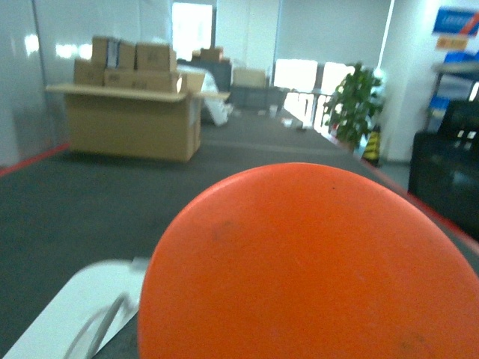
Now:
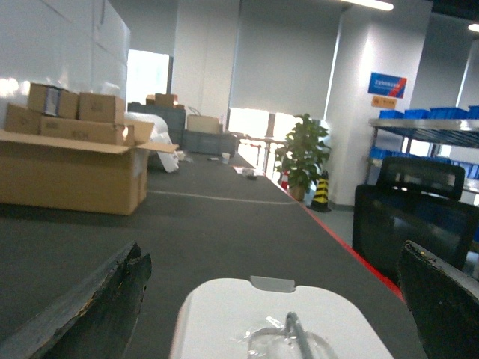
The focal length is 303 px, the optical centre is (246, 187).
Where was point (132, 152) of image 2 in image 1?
[187, 101]
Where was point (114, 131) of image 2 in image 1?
[170, 80]
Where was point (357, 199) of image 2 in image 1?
[415, 147]
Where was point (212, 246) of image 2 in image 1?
hidden
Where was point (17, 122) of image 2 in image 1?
[83, 75]
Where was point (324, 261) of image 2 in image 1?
hidden
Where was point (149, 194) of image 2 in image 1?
[202, 145]
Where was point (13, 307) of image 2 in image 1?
[102, 231]
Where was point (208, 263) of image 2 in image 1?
hidden
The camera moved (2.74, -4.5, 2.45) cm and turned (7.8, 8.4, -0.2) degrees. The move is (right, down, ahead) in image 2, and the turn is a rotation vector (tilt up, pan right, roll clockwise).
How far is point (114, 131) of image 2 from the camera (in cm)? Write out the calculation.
In image 1: (170, 80)
Lens distortion: small
Corrected for the turn = (170, 80) rotated by (-7.8, -8.4, 0.2) degrees = (125, 120)
Parallax in x = 125 − 114 = 11 px
Pixels from centre = 125 − 246 = -121 px
Depth = (focal length × move right − pixels from centre × move ahead) / parallax = (303 × 2.74 − (-121) × 2.45) / 11 = (830.22 − (-296.45)) / 11 = 1126.67 / 11 = 102.4 cm
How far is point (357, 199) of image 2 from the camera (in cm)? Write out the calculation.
In image 1: (415, 147)
Lens distortion: small
Corrected for the turn = (415, 147) rotated by (-7.8, -8.4, 0.2) degrees = (360, 190)
Parallax in y = 190 − 199 = -9 px, too small to triangulate
Estimated depth ≈ 143.0 cm
